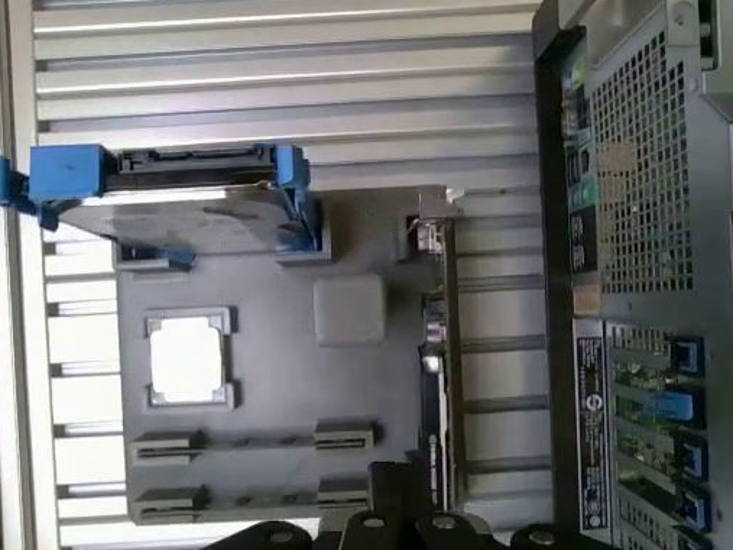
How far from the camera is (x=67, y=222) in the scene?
0.247 metres

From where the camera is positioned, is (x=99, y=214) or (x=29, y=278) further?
(x=29, y=278)

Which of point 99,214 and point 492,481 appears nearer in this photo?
point 99,214

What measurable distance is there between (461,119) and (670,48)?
152 mm

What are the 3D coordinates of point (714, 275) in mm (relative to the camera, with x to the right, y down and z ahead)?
(131, 0, 215)

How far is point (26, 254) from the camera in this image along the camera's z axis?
0.367 m

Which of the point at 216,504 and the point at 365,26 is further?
the point at 365,26

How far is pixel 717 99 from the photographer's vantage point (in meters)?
0.219

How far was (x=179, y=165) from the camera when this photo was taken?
219 mm

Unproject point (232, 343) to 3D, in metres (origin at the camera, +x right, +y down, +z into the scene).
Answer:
(-0.085, 0.044, 0.358)

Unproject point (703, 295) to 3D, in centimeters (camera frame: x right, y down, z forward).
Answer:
(13.1, 0.8, 22.2)

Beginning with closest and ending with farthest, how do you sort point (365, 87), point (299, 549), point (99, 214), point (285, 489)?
1. point (299, 549)
2. point (99, 214)
3. point (285, 489)
4. point (365, 87)

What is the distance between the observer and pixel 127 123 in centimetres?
37.5

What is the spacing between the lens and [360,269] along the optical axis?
364 millimetres

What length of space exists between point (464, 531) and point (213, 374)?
10.54 inches

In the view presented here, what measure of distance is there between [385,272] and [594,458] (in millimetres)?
174

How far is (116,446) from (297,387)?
0.125 metres

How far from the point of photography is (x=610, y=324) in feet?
1.142

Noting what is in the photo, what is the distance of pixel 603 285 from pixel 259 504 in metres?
0.245

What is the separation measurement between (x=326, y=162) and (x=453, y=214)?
0.152 meters

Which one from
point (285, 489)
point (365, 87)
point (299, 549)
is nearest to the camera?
point (299, 549)

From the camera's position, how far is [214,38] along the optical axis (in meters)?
0.380

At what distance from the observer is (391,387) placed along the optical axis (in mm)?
359
